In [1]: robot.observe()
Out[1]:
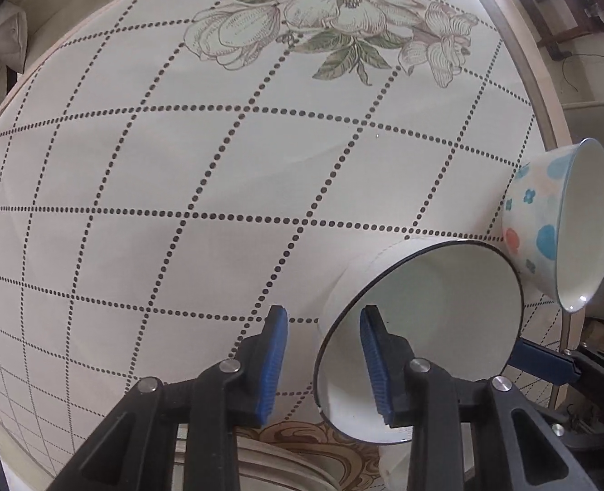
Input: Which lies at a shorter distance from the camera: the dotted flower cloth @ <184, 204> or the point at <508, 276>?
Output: the point at <508, 276>
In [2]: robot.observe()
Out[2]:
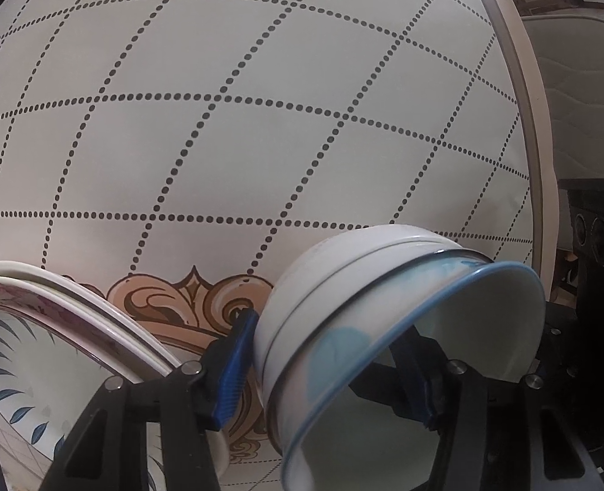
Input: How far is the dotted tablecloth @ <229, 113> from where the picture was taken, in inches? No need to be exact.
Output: 4 inches
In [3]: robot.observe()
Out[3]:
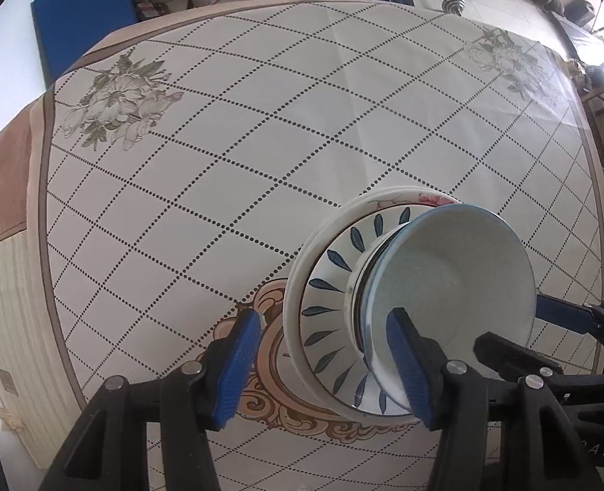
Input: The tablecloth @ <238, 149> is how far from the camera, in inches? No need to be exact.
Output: 10 inches
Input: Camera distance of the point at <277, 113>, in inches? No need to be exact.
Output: 10 inches
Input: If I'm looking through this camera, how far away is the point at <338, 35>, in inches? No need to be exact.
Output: 10 inches
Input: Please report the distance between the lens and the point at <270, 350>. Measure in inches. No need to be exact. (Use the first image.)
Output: 4 inches
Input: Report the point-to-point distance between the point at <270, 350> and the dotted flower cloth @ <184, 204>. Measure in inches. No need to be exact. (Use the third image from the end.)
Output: 3 inches
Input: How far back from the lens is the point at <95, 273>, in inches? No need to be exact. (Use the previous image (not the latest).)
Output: 5 inches
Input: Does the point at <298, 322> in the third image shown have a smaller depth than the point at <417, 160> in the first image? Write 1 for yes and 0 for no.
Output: 0
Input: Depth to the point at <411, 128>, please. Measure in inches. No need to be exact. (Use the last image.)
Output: 10 inches
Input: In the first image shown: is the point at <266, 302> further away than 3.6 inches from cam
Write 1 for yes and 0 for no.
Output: 1
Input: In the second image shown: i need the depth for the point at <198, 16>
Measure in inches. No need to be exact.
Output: 4 inches
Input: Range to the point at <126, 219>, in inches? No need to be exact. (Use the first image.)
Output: 5 inches
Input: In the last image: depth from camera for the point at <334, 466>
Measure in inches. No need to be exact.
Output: 9 inches
